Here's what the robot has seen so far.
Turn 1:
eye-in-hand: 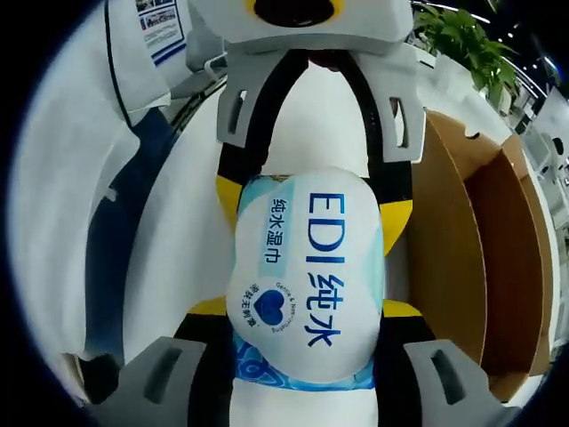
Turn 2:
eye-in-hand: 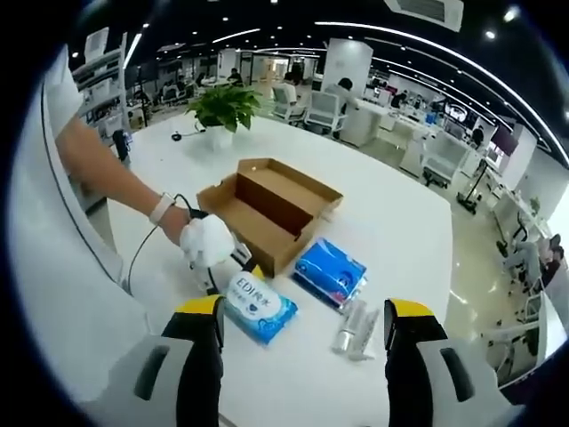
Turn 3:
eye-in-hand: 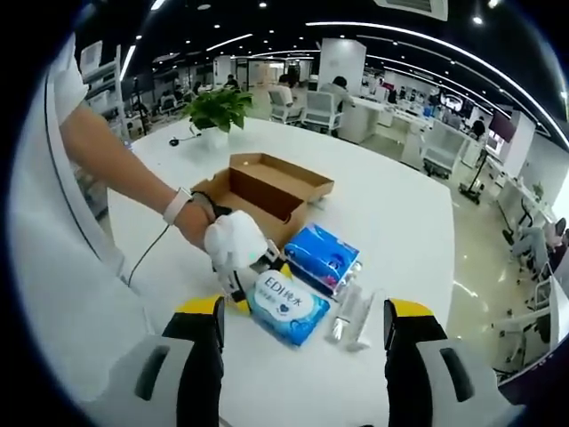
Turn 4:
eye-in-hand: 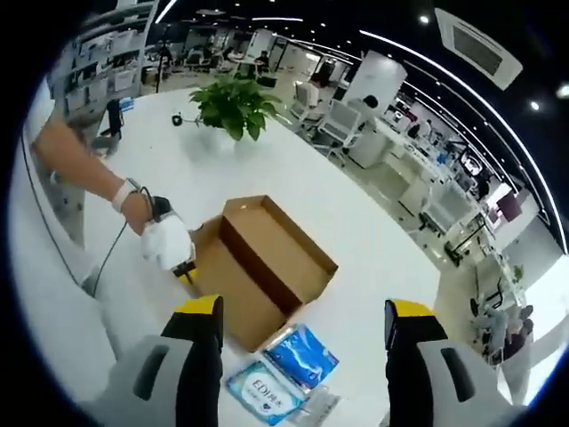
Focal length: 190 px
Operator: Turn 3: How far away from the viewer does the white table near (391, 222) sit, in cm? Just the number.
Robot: 53.5
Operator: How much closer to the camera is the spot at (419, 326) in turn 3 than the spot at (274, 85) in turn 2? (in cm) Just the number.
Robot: 222.1
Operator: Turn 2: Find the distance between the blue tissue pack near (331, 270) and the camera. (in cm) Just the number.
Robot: 37.5
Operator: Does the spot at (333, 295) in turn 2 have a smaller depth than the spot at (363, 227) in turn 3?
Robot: Yes.
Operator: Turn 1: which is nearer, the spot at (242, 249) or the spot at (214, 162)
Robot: spot at (242, 249)
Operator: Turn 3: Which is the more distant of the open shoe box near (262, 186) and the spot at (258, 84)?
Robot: spot at (258, 84)
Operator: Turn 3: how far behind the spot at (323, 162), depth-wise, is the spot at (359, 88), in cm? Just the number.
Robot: 333.2
